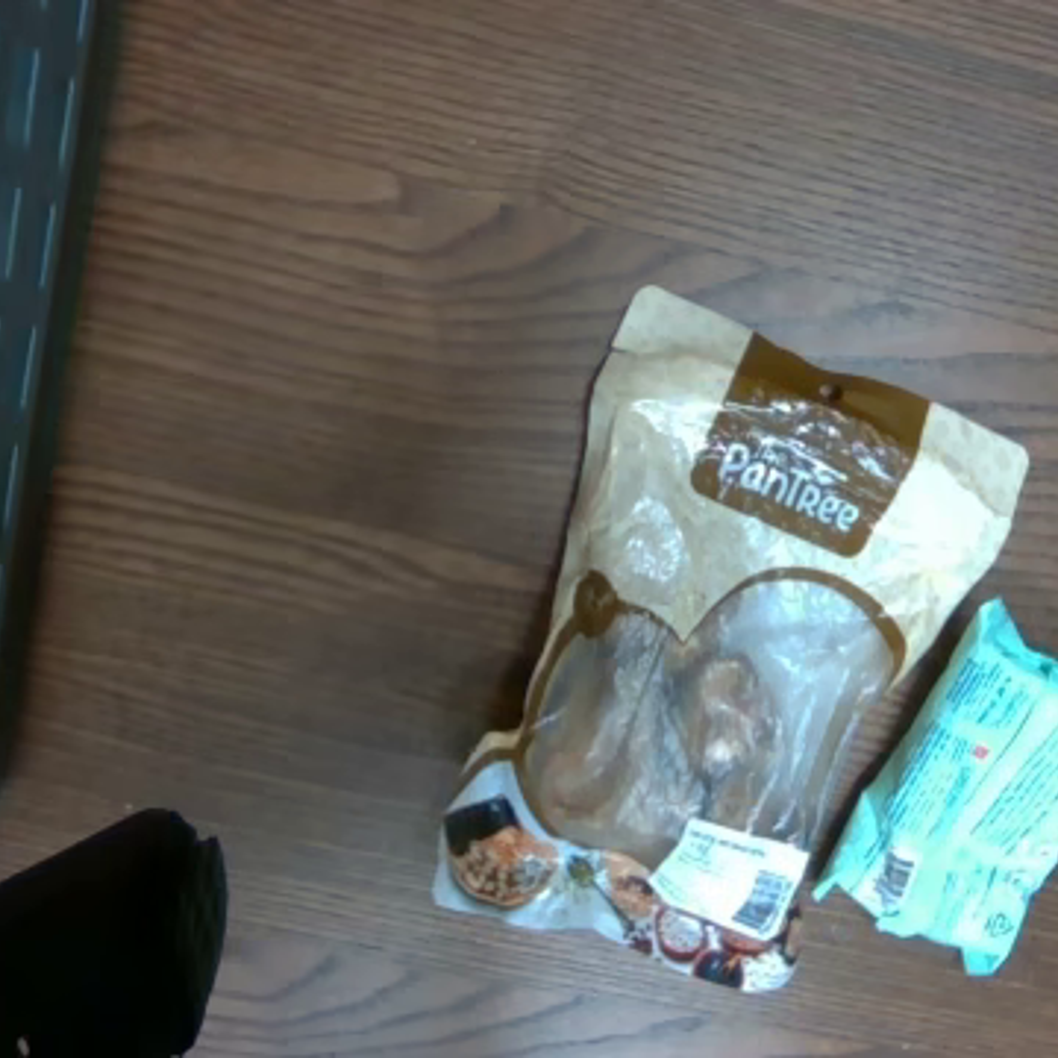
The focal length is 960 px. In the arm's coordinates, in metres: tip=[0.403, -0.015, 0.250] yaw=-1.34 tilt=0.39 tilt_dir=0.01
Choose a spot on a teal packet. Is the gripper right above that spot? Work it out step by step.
Teal packet: pixel (1012, 753)
Where the gripper would land: (607, 579)
Gap right in the image ≈ 0.143 m
Gap up in the image ≈ -0.062 m
Image right, in the arm's axes = (cos(yaw), sin(yaw)) = (cos(-1.34), sin(-1.34)) = (0.229, -0.973)
Image up, in the arm's axes = (-sin(yaw), cos(yaw)) = (0.973, 0.229)
Move = gap right · image right + gap up · image up = 0.143 · (0.229, -0.973) + (-0.062) · (0.973, 0.229) = (-0.028, -0.153) m
Goal = tip + move = (0.403, -0.015) + (-0.028, -0.153) = (0.375, -0.168) m
Length of the move = √((-0.028)² + (-0.153)²) = 0.156 m
Lined up (within 0.02 m)? 0.156 ≥ 0.02, so no
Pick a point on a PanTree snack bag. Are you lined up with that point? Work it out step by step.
PanTree snack bag: pixel (797, 498)
Where the gripper would land: (607, 579)
Gap right in the image ≈ 0.066 m
Gap up in the image ≈ 0.027 m
Image right, in the arm's axes = (cos(yaw), sin(yaw)) = (cos(-1.34), sin(-1.34)) = (0.229, -0.973)
Image up, in the arm's axes = (-sin(yaw), cos(yaw)) = (0.973, 0.229)
Move = gap right · image right + gap up · image up = 0.066 · (0.229, -0.973) + 0.027 · (0.973, 0.229) = (0.041, -0.058) m
Goal = tip + move = (0.403, -0.015) + (0.041, -0.058) = (0.444, -0.073) m
Length of the move = √(0.041² + (-0.058)²) = 0.071 m
Lined up (within 0.02 m)? 0.071 ≥ 0.02, so no
